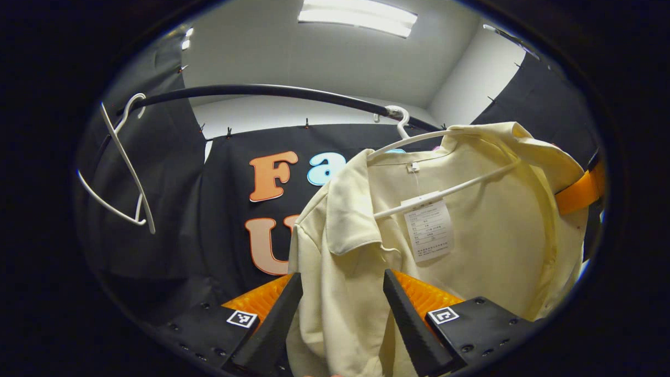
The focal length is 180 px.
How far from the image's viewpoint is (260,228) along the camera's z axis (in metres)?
0.77

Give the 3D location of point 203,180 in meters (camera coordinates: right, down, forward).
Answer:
(-0.818, -0.064, 0.873)

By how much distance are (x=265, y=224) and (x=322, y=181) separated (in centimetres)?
38.7

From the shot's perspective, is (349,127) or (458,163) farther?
(349,127)

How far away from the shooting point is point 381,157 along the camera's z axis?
258 mm

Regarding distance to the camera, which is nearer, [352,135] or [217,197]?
[217,197]

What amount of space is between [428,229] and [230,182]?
102.1cm

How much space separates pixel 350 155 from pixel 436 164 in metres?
0.82

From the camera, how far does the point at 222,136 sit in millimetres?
1045

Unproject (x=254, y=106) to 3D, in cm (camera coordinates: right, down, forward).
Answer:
(-74.0, -84.8, 132.3)

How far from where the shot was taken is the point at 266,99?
1.41m

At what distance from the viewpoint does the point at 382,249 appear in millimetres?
197

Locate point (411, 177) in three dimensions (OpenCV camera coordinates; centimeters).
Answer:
(11.0, -1.9, 23.7)

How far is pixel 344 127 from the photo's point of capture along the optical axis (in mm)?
1140

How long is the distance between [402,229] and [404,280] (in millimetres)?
109

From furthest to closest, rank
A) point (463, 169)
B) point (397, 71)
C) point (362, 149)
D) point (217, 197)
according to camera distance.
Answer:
point (397, 71) > point (362, 149) > point (217, 197) > point (463, 169)

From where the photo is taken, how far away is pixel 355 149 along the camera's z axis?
1.05 m

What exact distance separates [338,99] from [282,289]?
0.911 feet

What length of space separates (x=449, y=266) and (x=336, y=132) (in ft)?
3.55

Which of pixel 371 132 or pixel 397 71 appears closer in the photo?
pixel 371 132

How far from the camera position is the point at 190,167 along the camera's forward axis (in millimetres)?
775

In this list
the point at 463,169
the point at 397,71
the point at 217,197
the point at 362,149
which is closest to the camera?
the point at 463,169

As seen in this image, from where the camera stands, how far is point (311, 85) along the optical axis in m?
1.59
